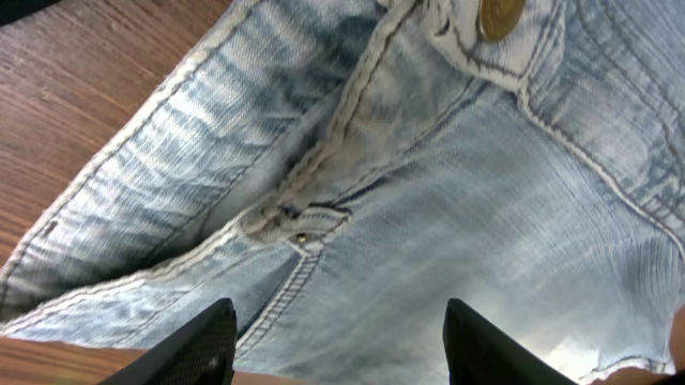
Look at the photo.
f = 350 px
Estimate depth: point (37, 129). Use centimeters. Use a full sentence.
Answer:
Point (37, 129) lies at roughly 10.4 centimeters from the camera.
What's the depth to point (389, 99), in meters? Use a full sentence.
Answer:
The range from the camera to point (389, 99) is 0.117 meters.
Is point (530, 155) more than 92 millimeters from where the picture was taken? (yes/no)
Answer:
yes
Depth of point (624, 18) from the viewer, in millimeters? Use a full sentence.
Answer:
The distance from the camera to point (624, 18) is 118 millimeters.
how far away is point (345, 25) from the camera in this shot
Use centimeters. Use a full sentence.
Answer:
The distance from the camera to point (345, 25) is 10.1 centimeters.
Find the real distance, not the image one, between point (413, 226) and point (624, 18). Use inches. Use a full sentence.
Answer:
The estimated distance from point (624, 18) to point (413, 226) is 4.3 inches.
